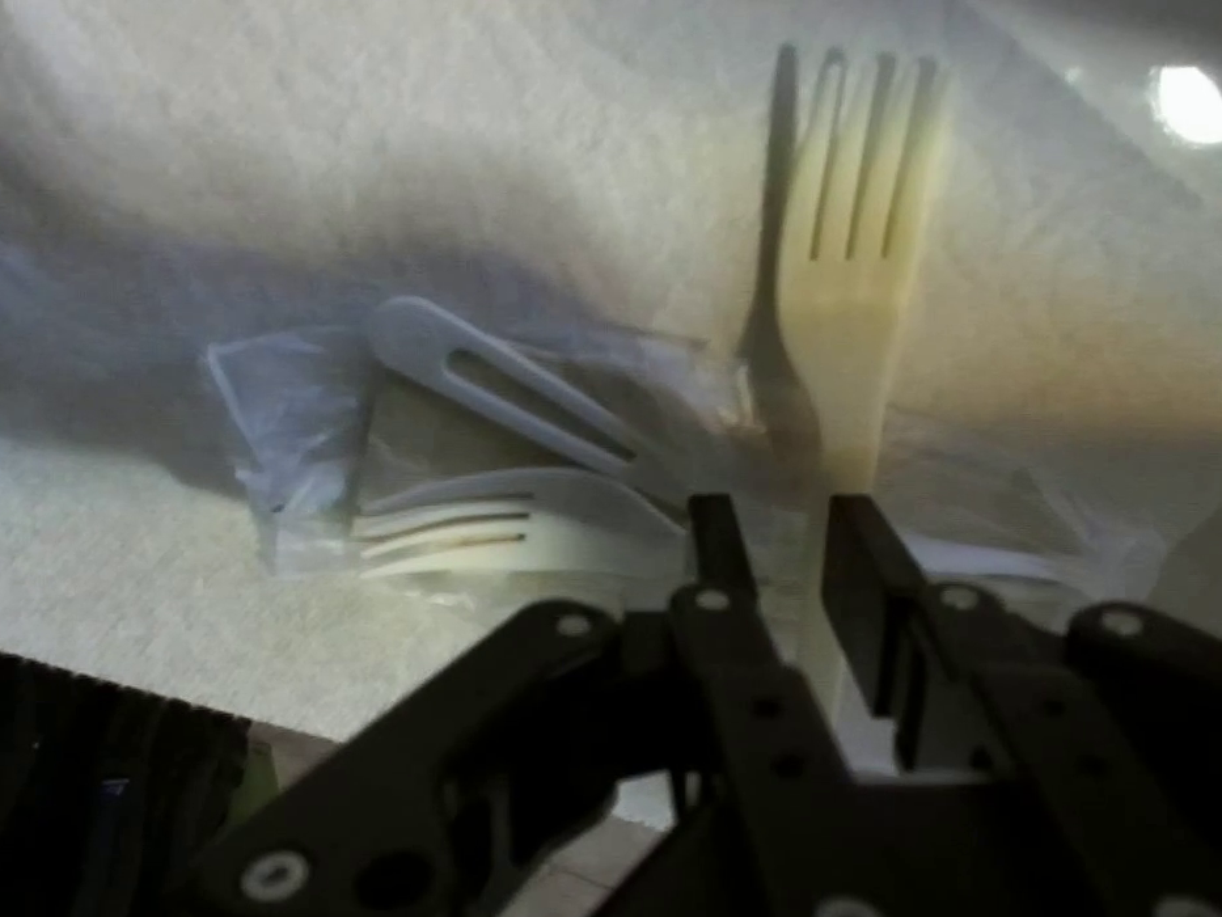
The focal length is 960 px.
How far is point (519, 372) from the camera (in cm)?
14.2
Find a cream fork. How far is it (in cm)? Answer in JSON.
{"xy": [845, 324], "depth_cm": 14.4}
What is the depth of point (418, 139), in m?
0.128
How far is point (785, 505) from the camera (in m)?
0.163
